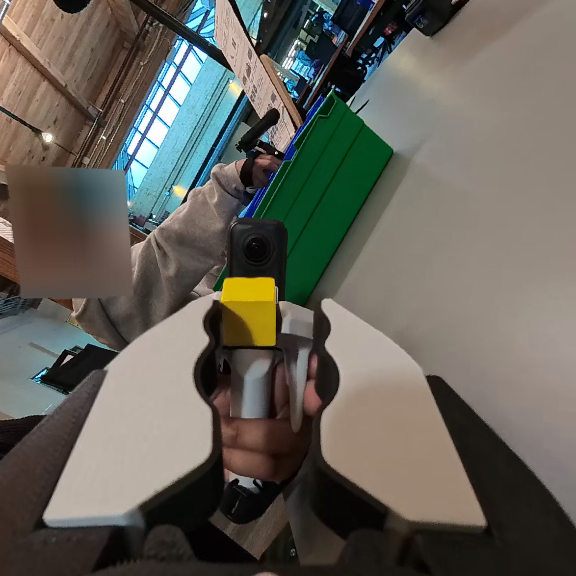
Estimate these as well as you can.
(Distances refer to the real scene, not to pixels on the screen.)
Input: Quick check: how far is the spot at <333, 131> from the spot at <63, 382>?
Output: 114.5 cm
Input: What's the distance from my viewpoint to the spot at <333, 131>?
Output: 48.0 cm
Input: The spot at <575, 299> or the spot at <63, 382>: which one is nearer the camera?
Output: The spot at <575, 299>
Input: Along the viewing direction, how far away is the spot at <444, 203>?
Output: 31.0 cm
Input: So how far away from us is the spot at <572, 243> in this picture?
Output: 17.9 cm
Input: closer to camera: the spot at <509, 276> or the spot at <421, 108>?
Output: The spot at <509, 276>
Input: Give an estimate of the distance between the spot at <421, 108> and the spot at <575, 299>.
Output: 41.1 cm
Input: Not the pixel distance, the real one: how far is the spot at <572, 243> from the spot at <509, 276>?
Output: 3.0 cm
